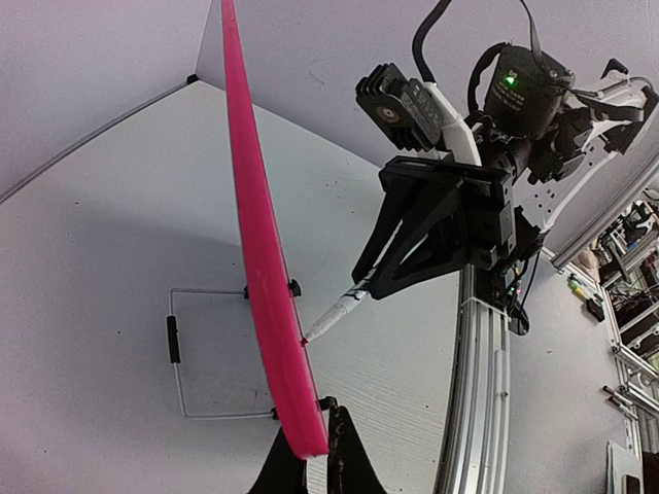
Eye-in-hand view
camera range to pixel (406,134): 19.8 cm.
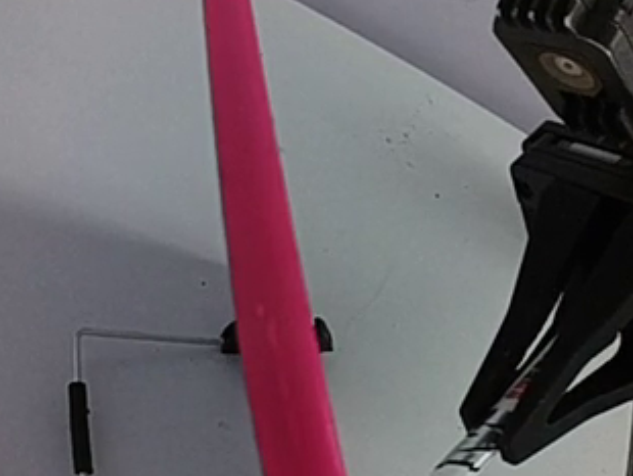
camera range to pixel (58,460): 35.9 cm.
